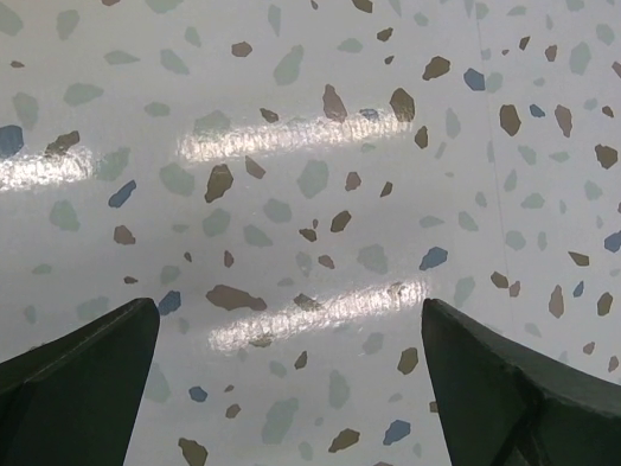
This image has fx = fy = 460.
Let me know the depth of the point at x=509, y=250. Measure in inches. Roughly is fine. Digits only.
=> 11
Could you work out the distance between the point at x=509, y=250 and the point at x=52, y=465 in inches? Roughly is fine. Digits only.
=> 10
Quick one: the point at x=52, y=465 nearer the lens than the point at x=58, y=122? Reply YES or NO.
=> YES
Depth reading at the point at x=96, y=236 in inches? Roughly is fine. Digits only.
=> 9
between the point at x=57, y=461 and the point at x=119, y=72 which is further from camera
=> point at x=119, y=72
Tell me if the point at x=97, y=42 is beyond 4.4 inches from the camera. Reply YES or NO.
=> YES
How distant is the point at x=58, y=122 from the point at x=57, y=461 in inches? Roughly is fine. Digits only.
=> 7
